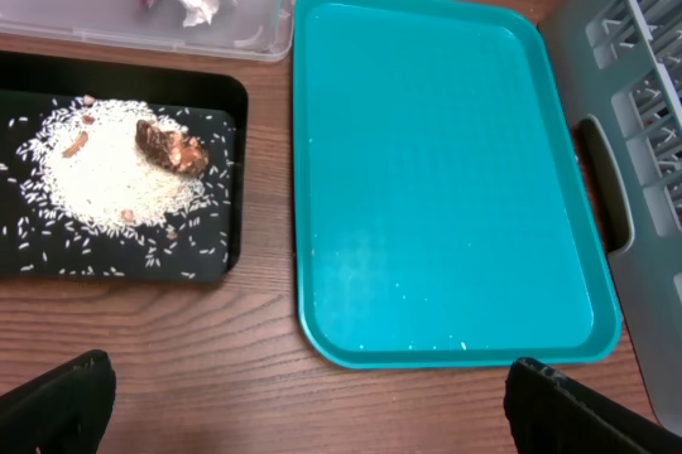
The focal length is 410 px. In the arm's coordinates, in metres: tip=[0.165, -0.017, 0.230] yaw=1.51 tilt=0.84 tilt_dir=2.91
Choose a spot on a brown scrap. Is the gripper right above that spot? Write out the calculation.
Brown scrap: pixel (71, 151)
Going straight down, the gripper lands at: (249, 381)
Gap right in the picture ~ -0.162 m
Gap up in the picture ~ 0.178 m
Picture right, in the arm's axes = (cos(yaw), sin(yaw)) = (cos(1.51), sin(1.51)) = (0.061, 0.998)
Picture up, in the arm's axes = (-sin(yaw), cos(yaw)) = (-0.998, 0.061)
Move = gap right * picture right + gap up * picture up = -0.162 * (0.061, 0.998) + 0.178 * (-0.998, 0.061) = (-0.188, -0.151) m
Target = tip + move = (0.165, -0.017) + (-0.188, -0.151) = (-0.023, -0.168) m
Distance to move = sqrt((-0.188)**2 + (-0.151)**2) = 0.241 m
Lined up (within 0.02 m)? 0.241 >= 0.02, so no
